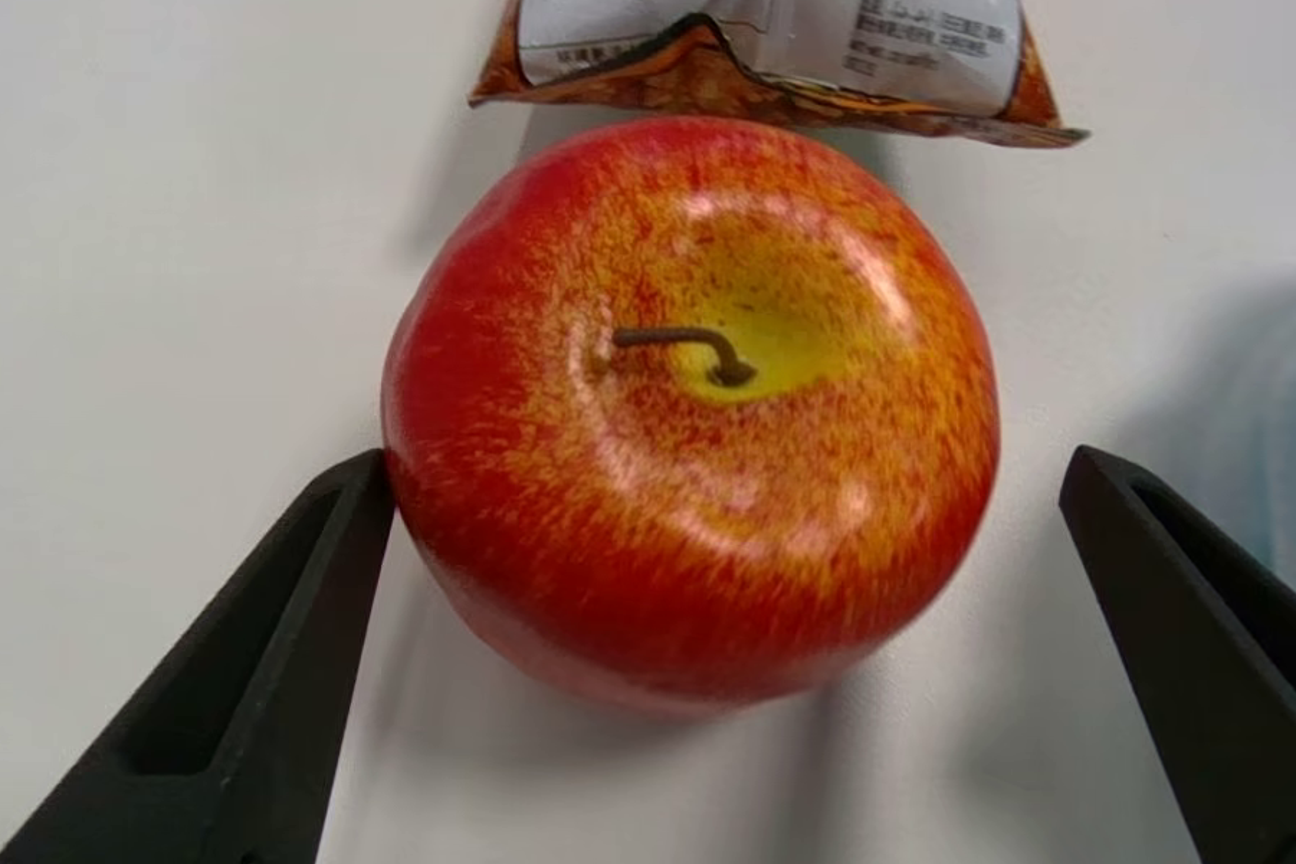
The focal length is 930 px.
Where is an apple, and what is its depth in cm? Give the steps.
Position in the image: (692, 383)
Opposite edges: (393, 481), (986, 344)
Apparent size = √((986 − 393)² + (481 − 344)²) = 609 px
Real size ≈ 7.2 cm
Distance from the camera = focal length × real size ÷ apparent size = 930 × 7.2 ÷ 609 = 11.0 cm
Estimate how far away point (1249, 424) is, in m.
0.186
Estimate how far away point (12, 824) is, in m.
0.152
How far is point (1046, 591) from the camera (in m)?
0.176
